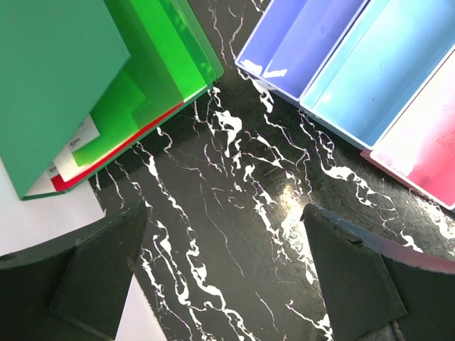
Along the tool's pointing axis, how far past the tip is the pink container at x=416, y=152?
1: 72 millimeters 2: 114 millimeters 3: 181 millimeters 4: 45 millimeters
2: 114 millimeters
Along the tool's pointing axis, how far past the tip is the light blue container at x=392, y=50?
1: 194 millimeters 2: 109 millimeters 3: 34 millimeters 4: 61 millimeters
1: 194 millimeters
Which way should the end effector shift to line up with the pink container at x=416, y=152, left or right?
1: left 2: right
2: right
Does the light blue container at x=392, y=50 appear on the left or right relative to the tool tip?
1: right 2: left
1: right
